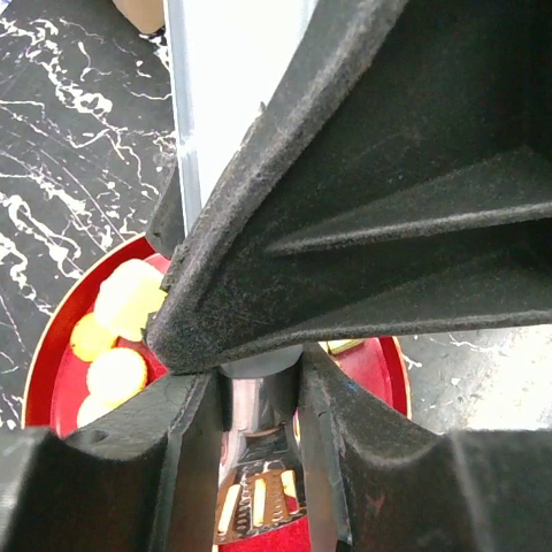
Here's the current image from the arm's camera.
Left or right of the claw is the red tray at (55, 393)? left
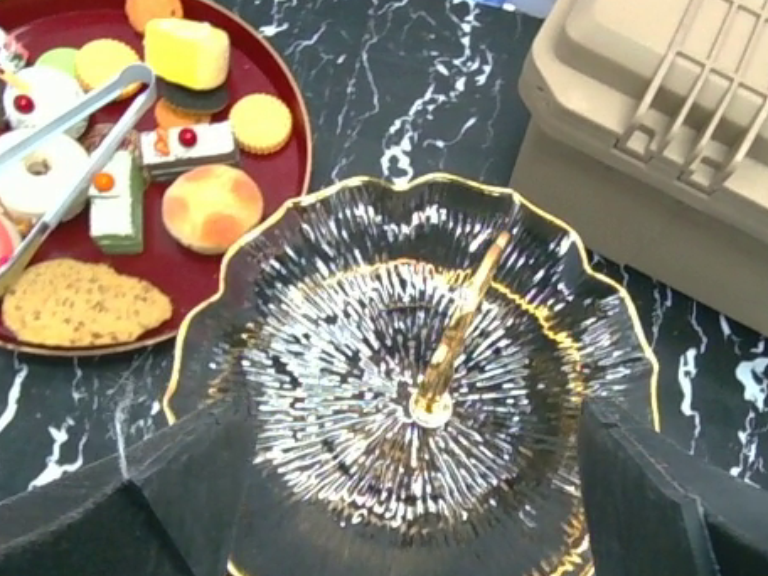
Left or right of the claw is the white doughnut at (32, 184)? left
